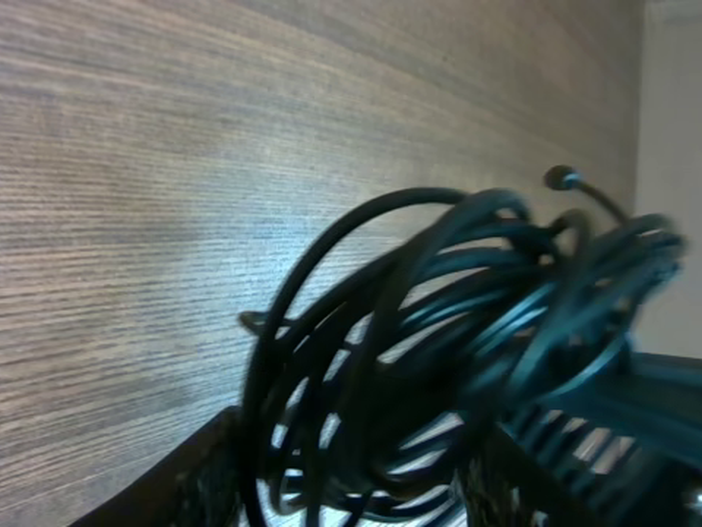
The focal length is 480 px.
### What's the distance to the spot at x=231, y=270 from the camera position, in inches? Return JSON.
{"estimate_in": 8.3}

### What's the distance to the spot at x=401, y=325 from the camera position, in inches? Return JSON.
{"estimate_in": 3.6}

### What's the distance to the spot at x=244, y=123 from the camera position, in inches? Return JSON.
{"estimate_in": 8.3}

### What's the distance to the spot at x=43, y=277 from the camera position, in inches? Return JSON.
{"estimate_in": 6.2}

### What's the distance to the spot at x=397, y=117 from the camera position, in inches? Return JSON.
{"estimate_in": 11.3}

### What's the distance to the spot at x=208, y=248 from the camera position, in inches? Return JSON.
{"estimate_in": 8.0}

